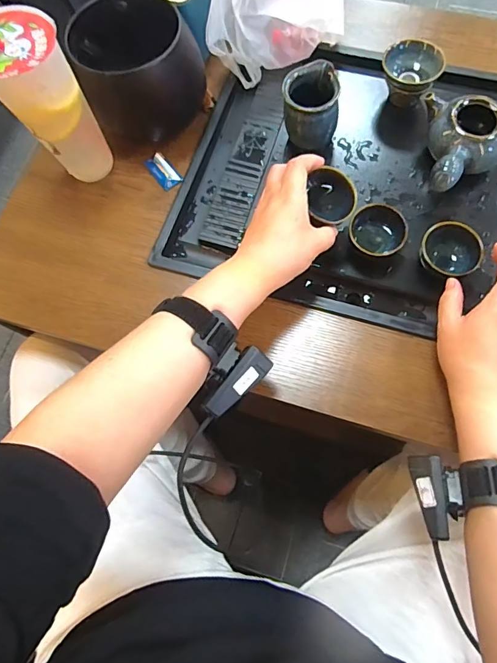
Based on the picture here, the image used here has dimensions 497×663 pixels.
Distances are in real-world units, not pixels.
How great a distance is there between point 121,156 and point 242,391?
0.36 m

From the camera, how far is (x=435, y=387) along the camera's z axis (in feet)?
1.44

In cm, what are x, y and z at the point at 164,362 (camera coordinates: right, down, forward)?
(-6.3, 2.2, 34.3)

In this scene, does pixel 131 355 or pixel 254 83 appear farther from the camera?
pixel 254 83

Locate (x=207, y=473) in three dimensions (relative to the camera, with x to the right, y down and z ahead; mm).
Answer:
(-74, 265, 858)

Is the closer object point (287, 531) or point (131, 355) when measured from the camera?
point (131, 355)

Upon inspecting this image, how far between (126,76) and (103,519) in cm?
43.4

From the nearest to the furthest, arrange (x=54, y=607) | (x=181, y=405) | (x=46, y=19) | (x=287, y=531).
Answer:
(x=54, y=607), (x=181, y=405), (x=46, y=19), (x=287, y=531)

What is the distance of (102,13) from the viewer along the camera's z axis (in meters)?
0.50

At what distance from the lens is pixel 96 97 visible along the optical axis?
485mm

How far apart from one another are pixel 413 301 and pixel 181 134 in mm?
363

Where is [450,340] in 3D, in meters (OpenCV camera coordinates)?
(0.194, 0.008, 0.406)

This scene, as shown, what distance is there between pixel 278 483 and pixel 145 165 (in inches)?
26.73

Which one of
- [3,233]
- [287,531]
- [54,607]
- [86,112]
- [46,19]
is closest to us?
[54,607]

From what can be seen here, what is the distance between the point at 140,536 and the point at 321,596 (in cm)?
22.4

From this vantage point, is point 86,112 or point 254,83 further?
point 254,83

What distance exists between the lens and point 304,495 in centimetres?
92.4

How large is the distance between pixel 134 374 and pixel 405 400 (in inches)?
10.71

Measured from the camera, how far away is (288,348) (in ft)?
1.56

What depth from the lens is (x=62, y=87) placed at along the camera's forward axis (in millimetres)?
434

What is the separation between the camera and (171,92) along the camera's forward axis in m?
0.51

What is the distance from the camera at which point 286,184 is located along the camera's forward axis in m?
0.41

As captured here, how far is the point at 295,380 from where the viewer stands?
0.46 metres
